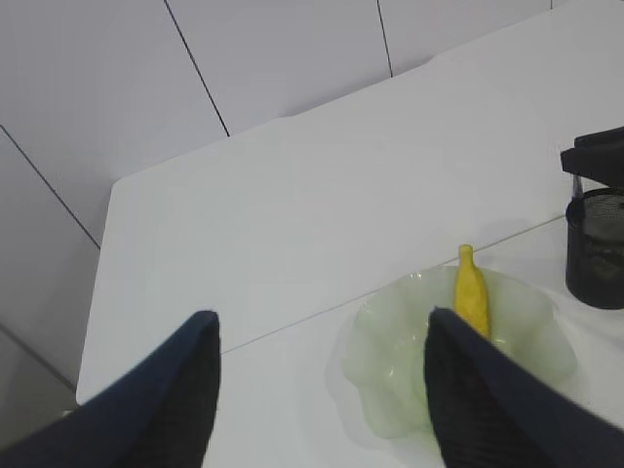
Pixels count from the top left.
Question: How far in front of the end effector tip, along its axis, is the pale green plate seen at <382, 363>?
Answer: It's 33.3 cm.

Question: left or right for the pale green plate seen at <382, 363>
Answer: right

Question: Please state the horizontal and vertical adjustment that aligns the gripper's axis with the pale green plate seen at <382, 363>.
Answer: It's 7.2 cm right and 26.4 cm down in the gripper's frame.

